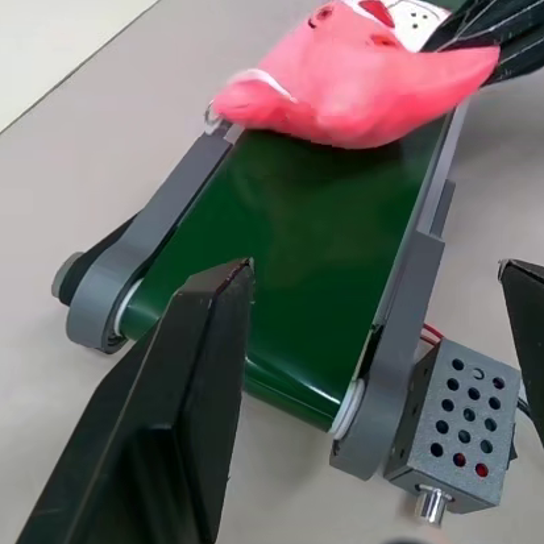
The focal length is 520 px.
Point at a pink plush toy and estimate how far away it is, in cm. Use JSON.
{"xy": [345, 83], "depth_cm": 18.0}
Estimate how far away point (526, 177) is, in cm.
33.8
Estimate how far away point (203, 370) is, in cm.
6.9
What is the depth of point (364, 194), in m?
0.21
